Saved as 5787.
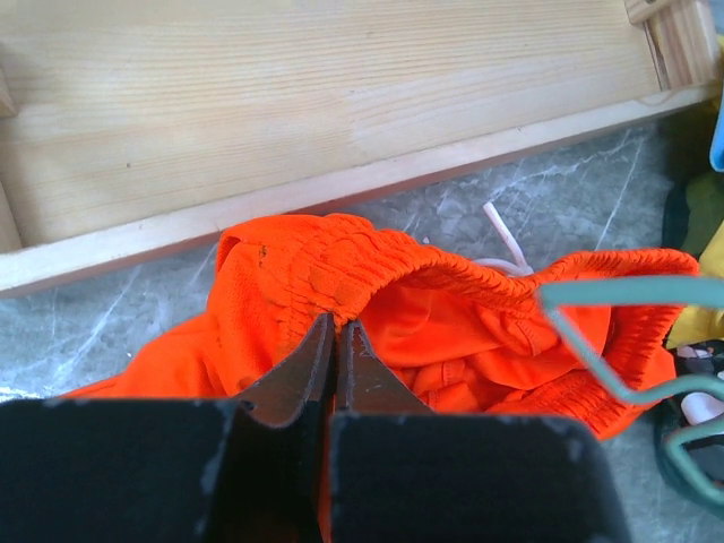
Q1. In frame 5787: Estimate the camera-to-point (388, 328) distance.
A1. approx. 22.7 centimetres

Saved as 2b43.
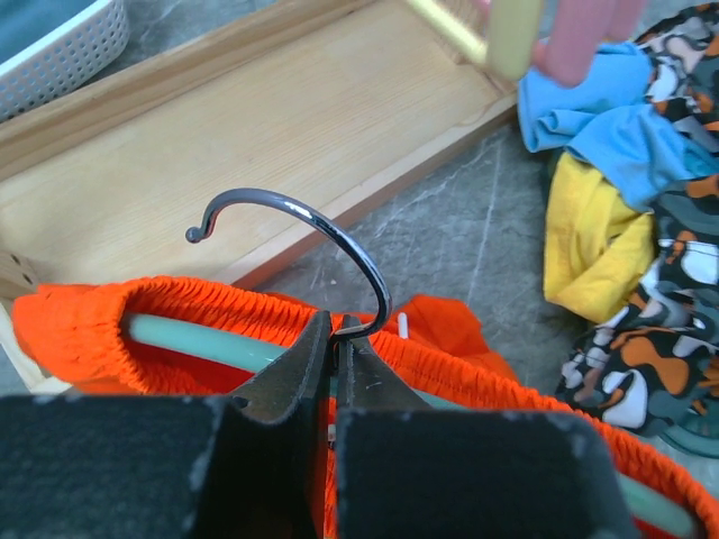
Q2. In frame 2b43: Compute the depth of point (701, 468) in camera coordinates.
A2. approx. 44.1 centimetres

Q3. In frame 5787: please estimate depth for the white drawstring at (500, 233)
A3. approx. 35.1 centimetres

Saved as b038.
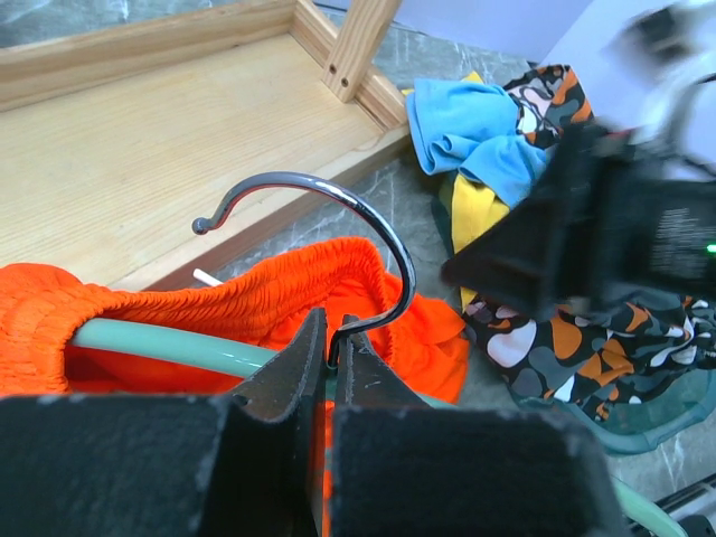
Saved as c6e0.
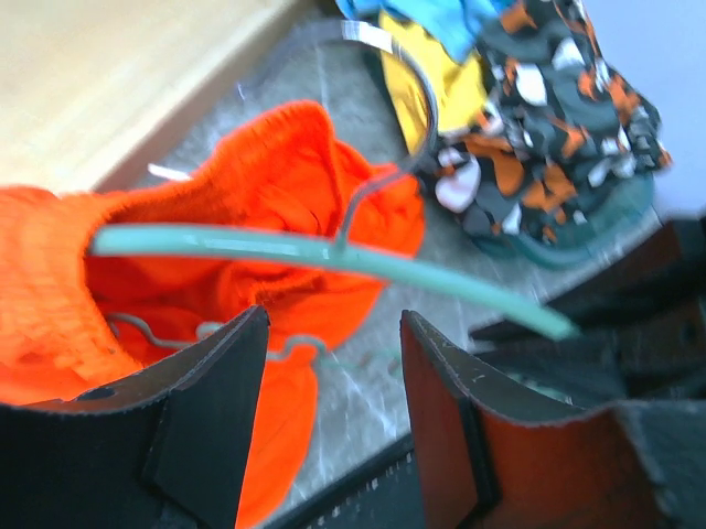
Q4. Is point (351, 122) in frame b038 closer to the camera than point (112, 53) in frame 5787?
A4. no

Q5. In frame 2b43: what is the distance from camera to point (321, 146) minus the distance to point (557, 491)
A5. approx. 44.3 centimetres

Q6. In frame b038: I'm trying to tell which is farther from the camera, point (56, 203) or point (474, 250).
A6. point (56, 203)

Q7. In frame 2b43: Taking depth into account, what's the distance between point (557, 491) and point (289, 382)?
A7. approx. 6.4 centimetres

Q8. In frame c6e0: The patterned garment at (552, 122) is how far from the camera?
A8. approx. 31.1 centimetres

